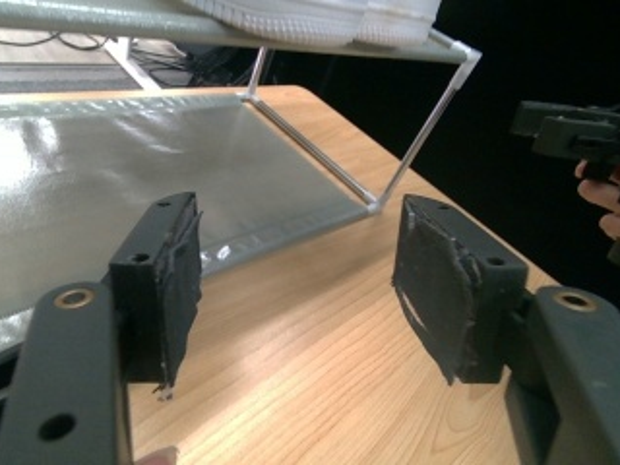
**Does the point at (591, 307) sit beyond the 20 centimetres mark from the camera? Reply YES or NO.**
NO

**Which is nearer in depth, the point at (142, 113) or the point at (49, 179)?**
point at (49, 179)

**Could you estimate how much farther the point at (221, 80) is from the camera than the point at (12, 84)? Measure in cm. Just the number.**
45.0

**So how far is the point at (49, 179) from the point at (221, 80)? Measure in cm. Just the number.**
170.9

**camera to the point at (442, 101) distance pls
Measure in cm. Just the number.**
44.3

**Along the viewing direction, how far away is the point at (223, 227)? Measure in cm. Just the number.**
38.7

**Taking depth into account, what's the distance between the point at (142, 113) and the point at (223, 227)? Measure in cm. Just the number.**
19.4

